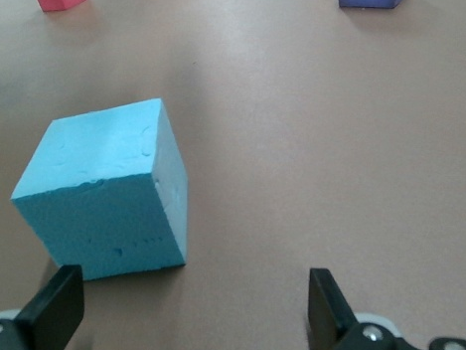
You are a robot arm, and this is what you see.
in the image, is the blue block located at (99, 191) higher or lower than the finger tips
higher

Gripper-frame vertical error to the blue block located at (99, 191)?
37 millimetres up

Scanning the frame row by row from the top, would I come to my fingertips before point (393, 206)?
no

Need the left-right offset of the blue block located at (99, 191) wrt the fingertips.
41 millimetres left

